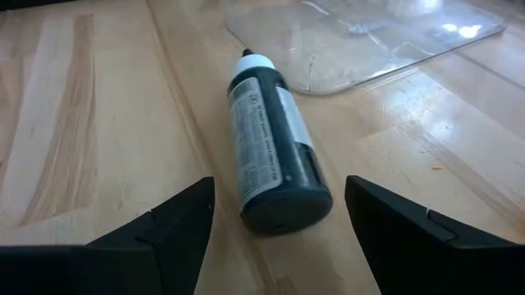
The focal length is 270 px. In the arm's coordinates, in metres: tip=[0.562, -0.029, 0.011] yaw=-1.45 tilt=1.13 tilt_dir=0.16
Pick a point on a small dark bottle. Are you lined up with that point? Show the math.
Small dark bottle: at (285, 192)
Where the gripper would land if it went straight down: (287, 191)
Error right in the image ≈ -0.002 m
Error up in the image ≈ -0.014 m
Image right, in the arm's axes = (cos(yaw), sin(yaw)) = (cos(-1.45), sin(-1.45)) = (0.121, -0.993)
Image up, in the arm's axes = (-sin(yaw), cos(yaw)) = (0.993, 0.121)
Move = error right × image right + error up × image up = -0.002 × (0.121, -0.993) + (-0.014) × (0.993, 0.121) = (-0.014, 0.000) m
Target = tip + move = (0.562, -0.029) + (-0.014, 0.000) = (0.548, -0.029) m
Distance to move = √((-0.014)² + 0.000²) = 0.014 m
Lined up (within 0.02 m)? 0.014 < 0.02, so yes
